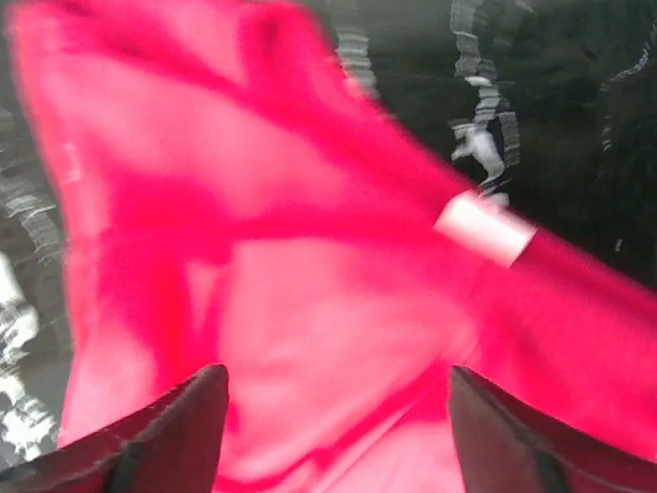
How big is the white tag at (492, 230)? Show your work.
Real size ≈ 2.7 cm
Edges: (446, 205), (525, 248)
Size in the image = √((525 − 446)² + (248 − 205)²) = 90 px
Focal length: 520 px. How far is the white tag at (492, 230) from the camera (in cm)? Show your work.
Depth = focal length × real size / size in the image = 520 × 2.7 / 90 = 15.6 cm
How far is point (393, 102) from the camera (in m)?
0.167
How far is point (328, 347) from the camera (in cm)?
19.6
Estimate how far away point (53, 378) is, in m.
0.278
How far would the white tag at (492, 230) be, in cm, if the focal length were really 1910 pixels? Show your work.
Depth = focal length × real size / size in the image = 1910 × 2.7 / 90 = 57.3 cm
